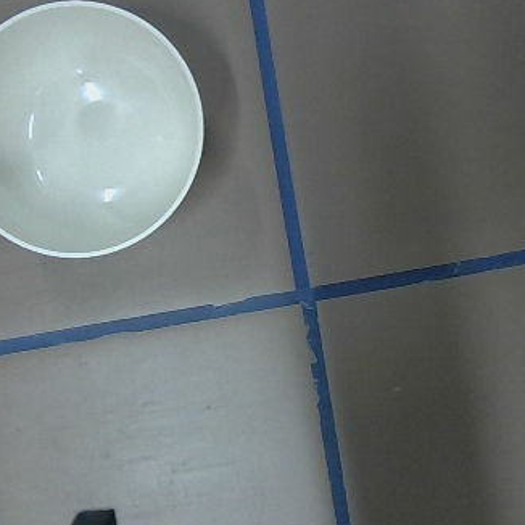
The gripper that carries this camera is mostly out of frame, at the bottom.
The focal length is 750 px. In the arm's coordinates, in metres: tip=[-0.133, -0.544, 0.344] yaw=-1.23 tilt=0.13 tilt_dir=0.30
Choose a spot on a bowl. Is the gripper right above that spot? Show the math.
Bowl: at (78, 126)
Where the gripper would land: (305, 344)
Gap right in the image ~ -0.149 m
Gap up in the image ~ 0.151 m
Image right, in the arm's axes = (cos(yaw), sin(yaw)) = (cos(-1.23), sin(-1.23)) = (0.334, -0.942)
Image up, in the arm's axes = (-sin(yaw), cos(yaw)) = (0.942, 0.334)
Move = gap right * image right + gap up * image up = -0.149 * (0.334, -0.942) + 0.151 * (0.942, 0.334) = (0.092, 0.191) m
Target = tip + move = (-0.133, -0.544) + (0.092, 0.191) = (-0.041, -0.353) m
Distance to move = sqrt(0.092**2 + 0.191**2) = 0.212 m
Lined up (within 0.02 m)? 0.212 >= 0.02, so no
